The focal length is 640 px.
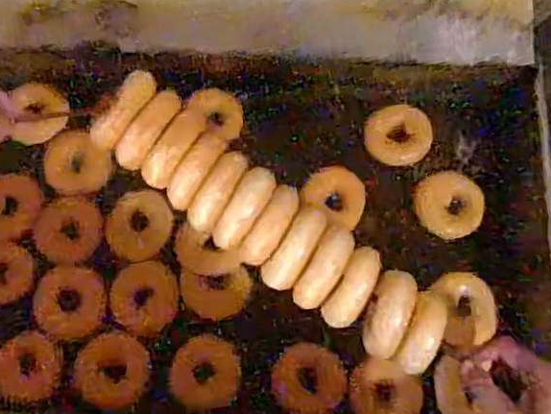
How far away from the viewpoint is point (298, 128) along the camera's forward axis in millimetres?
906

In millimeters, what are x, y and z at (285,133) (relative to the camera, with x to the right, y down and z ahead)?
(14, -104, 911)

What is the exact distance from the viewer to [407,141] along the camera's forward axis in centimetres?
88.7

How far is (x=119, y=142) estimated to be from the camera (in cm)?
65.9

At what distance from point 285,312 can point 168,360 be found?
0.163m

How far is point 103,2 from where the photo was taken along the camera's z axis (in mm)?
841

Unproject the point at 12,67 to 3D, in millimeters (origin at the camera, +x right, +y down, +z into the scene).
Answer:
(-355, -188, 842)

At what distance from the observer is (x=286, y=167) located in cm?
92.0

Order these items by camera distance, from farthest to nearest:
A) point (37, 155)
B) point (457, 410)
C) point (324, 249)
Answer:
point (37, 155), point (457, 410), point (324, 249)

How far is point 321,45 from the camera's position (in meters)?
0.862

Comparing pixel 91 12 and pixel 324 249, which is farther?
pixel 91 12

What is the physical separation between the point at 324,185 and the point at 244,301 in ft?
0.611

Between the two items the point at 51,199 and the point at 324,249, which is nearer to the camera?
the point at 324,249

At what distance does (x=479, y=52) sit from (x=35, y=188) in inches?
24.59

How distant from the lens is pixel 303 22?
2.792 feet

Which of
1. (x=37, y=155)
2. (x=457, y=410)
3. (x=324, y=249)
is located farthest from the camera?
(x=37, y=155)

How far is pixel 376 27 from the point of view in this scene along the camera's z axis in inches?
33.43

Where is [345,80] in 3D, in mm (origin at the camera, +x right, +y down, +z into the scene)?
(95, -174, 879)

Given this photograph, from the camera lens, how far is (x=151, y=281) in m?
0.840

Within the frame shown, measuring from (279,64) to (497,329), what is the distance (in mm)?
444

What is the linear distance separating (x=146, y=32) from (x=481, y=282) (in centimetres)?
55.4

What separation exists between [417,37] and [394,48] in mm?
32

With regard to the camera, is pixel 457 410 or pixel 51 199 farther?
pixel 51 199
